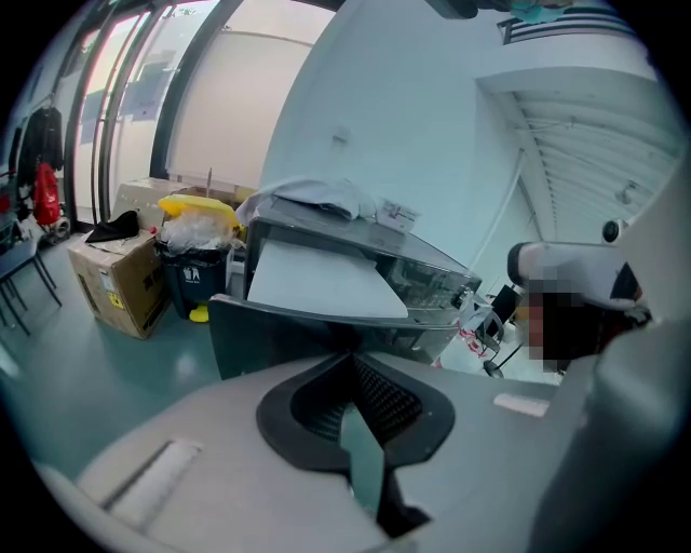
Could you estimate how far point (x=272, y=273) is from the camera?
0.148 meters
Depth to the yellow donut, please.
not in this picture
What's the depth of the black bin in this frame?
0.606 meters
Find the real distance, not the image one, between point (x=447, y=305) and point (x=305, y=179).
0.439 meters
